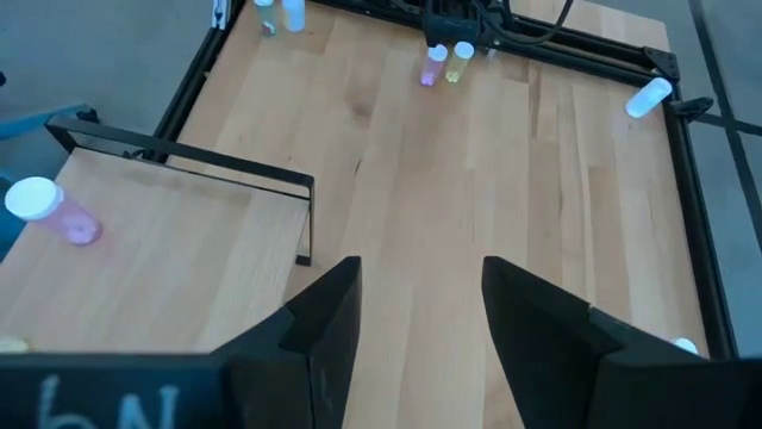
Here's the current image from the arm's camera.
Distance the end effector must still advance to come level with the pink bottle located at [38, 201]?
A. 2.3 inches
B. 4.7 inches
B
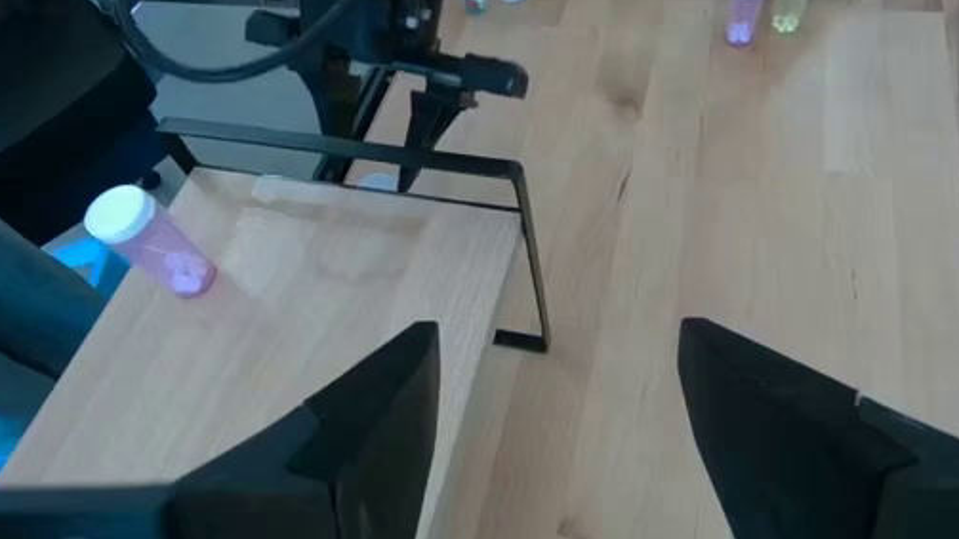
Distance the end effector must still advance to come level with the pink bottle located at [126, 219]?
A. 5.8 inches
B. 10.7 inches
A
